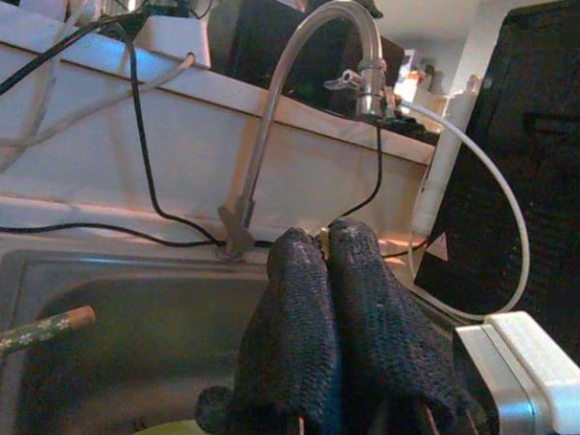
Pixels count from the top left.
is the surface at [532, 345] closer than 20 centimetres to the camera Yes.
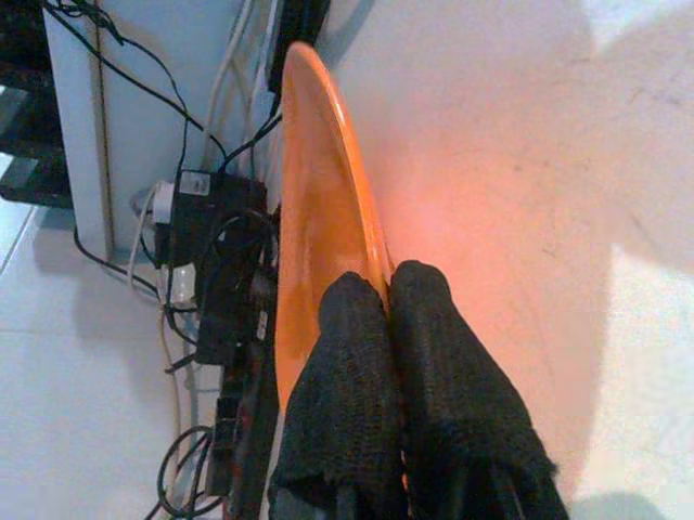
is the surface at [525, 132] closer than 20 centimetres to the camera Yes.
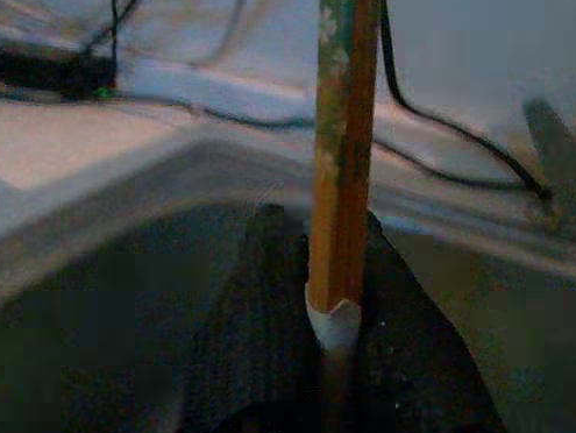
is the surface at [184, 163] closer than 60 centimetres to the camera Yes.
